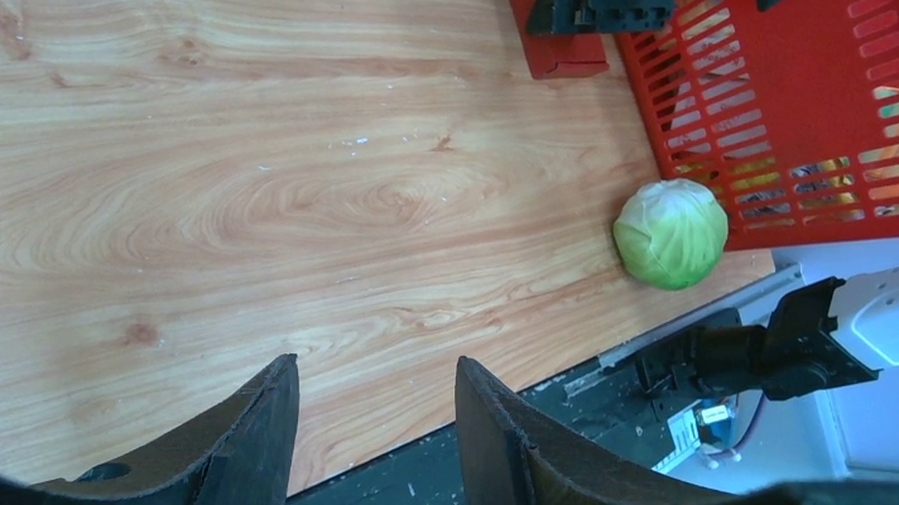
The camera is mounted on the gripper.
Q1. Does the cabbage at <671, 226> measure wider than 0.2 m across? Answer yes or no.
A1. No

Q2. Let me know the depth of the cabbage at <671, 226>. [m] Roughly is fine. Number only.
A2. 0.46

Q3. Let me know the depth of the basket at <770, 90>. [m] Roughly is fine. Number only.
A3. 0.47

